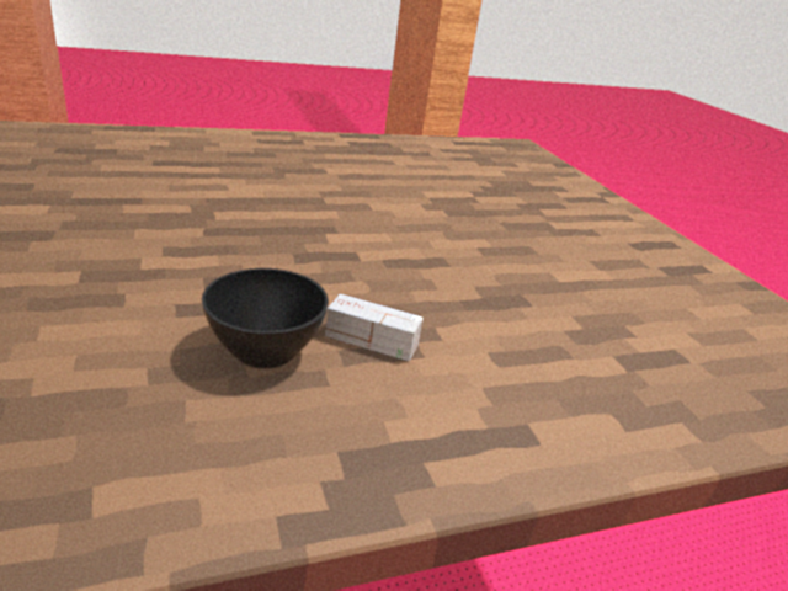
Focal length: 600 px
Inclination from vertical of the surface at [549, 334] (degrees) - 90°
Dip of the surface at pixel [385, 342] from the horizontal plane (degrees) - 90°
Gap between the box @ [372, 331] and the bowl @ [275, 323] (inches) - 0.4 inches
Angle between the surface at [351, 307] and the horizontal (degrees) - 2°
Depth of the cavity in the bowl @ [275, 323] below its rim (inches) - 1.6 inches
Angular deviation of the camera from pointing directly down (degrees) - 60°
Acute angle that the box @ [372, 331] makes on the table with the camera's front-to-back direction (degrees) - 76°
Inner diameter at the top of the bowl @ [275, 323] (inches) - 3.1 inches
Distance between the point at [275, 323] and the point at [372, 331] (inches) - 2.8 inches
